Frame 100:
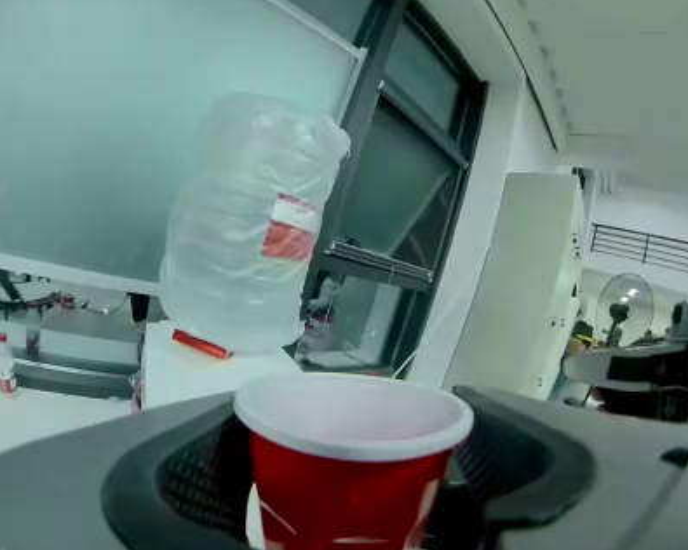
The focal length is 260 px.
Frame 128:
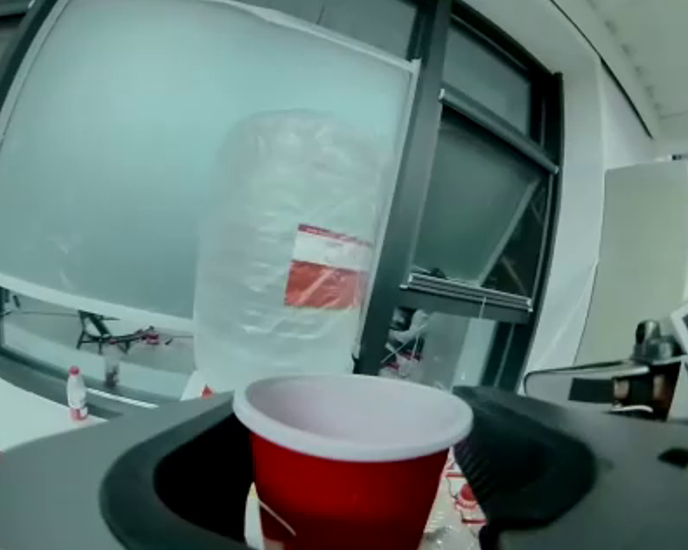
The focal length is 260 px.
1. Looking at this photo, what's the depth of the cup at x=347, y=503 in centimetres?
Maybe 5.5 centimetres.
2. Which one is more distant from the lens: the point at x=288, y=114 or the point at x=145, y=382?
The point at x=145, y=382 is more distant.
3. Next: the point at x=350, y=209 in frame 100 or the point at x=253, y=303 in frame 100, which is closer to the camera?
That would be the point at x=253, y=303 in frame 100.
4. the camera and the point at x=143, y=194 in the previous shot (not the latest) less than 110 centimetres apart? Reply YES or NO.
YES
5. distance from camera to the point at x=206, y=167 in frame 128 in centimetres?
The camera is 78.7 centimetres from the point at x=206, y=167 in frame 128.
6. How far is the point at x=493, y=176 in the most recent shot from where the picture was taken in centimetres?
The camera is 118.8 centimetres from the point at x=493, y=176 in the most recent shot.
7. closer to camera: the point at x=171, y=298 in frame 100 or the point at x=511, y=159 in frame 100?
Should be the point at x=171, y=298 in frame 100.
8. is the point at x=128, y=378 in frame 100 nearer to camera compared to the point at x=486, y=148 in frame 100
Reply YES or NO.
YES
